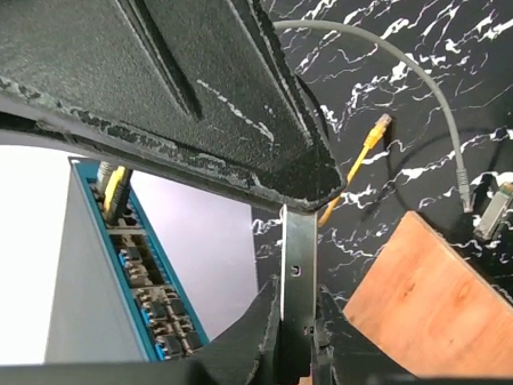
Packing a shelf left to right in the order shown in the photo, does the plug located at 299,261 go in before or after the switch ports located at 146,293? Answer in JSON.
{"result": "after"}

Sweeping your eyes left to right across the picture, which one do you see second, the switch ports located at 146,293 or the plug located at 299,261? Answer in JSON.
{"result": "the plug"}

